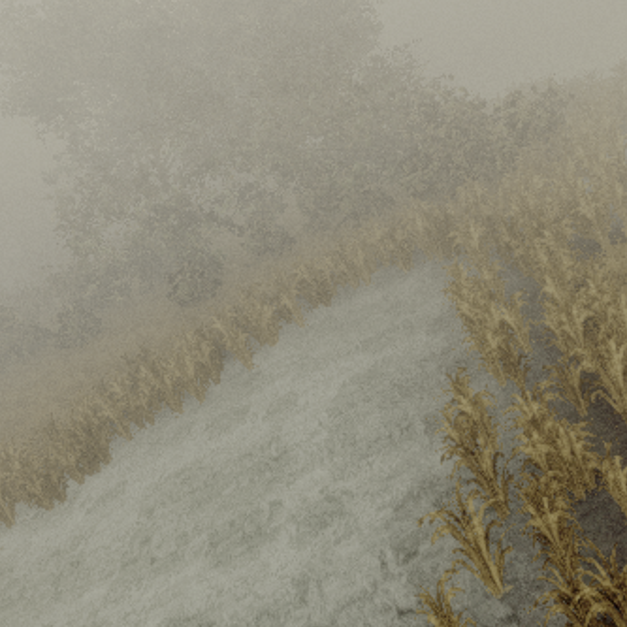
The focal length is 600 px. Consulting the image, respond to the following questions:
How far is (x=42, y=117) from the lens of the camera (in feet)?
95.1

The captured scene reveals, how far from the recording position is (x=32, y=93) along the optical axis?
29.0 meters

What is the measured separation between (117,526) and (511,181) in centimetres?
1654

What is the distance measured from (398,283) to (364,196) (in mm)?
9305

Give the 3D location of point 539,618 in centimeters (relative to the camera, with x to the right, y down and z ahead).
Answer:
(289, 382, 852)

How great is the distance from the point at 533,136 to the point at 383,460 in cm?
1611

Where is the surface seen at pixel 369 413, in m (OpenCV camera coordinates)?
(1.29, 2.20, 14.64)

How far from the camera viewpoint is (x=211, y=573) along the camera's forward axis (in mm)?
12261

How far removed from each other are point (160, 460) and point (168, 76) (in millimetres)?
17566

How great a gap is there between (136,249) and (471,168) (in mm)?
18980

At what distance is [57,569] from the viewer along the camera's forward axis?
14718 millimetres

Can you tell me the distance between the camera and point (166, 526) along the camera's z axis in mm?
14313

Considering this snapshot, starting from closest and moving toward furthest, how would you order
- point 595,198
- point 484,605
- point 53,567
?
point 484,605
point 53,567
point 595,198

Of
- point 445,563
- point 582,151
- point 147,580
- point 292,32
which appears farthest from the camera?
point 292,32

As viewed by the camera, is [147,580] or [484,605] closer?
[484,605]

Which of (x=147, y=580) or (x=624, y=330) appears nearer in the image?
(x=624, y=330)

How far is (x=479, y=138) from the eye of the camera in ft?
80.3

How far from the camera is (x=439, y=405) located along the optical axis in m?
13.6

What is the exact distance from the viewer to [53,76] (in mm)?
28413

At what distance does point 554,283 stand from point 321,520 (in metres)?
6.84

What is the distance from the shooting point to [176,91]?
95.9 feet

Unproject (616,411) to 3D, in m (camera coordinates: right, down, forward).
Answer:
(5.22, 1.58, 10.93)

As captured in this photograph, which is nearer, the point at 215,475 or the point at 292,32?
the point at 215,475
